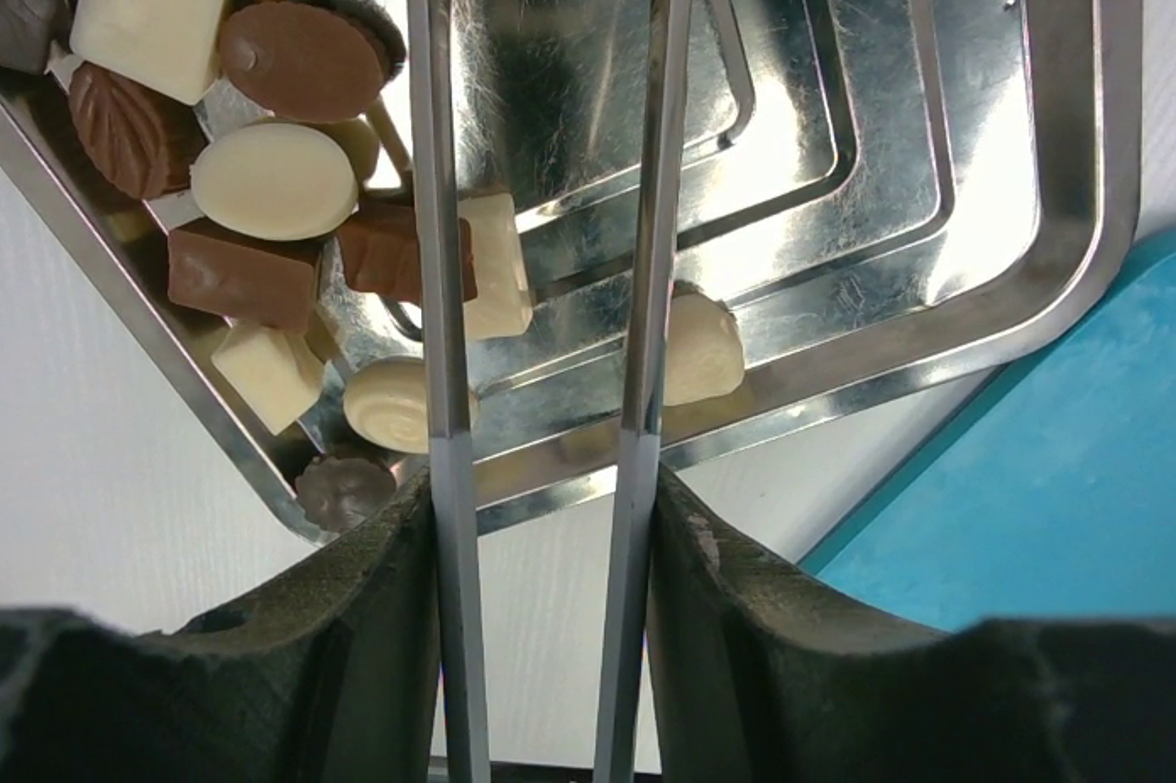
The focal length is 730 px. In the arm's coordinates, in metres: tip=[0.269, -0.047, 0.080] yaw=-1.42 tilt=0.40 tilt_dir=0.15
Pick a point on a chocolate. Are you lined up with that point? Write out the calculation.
Chocolate: at (241, 276)
Where the gripper would land: (546, 330)
Error right in the image ≈ -0.076 m
Error up in the image ≈ 0.024 m
Image right, in the arm's axes = (cos(yaw), sin(yaw)) = (cos(-1.42), sin(-1.42)) = (0.150, -0.989)
Image up, in the arm's axes = (-sin(yaw), cos(yaw)) = (0.989, 0.150)
Move = error right × image right + error up × image up = -0.076 × (0.150, -0.989) + 0.024 × (0.989, 0.150) = (0.012, 0.079) m
New position = tip + move = (0.269, -0.047) + (0.012, 0.079) = (0.281, 0.032) m
Length of the move = √(0.012² + 0.079²) = 0.080 m
Lined up (within 0.02 m)? 0.080 ≥ 0.02, so no
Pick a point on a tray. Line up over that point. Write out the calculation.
Tray: at (914, 156)
Where the gripper would land: (546, 330)
Error right in the image ≈ 0.095 m
Error up in the image ≈ 0.049 m
Image right, in the arm's axes = (cos(yaw), sin(yaw)) = (cos(-1.42), sin(-1.42)) = (0.150, -0.989)
Image up, in the arm's axes = (-sin(yaw), cos(yaw)) = (0.989, 0.150)
Move = error right × image right + error up × image up = 0.095 × (0.150, -0.989) + 0.049 × (0.989, 0.150) = (0.063, -0.087) m
New position = tip + move = (0.269, -0.047) + (0.063, -0.087) = (0.332, -0.134) m
Length of the move = √(0.063² + (-0.087)²) = 0.107 m
Lined up already (within 0.02 m)? 0.107 ≥ 0.02, so no
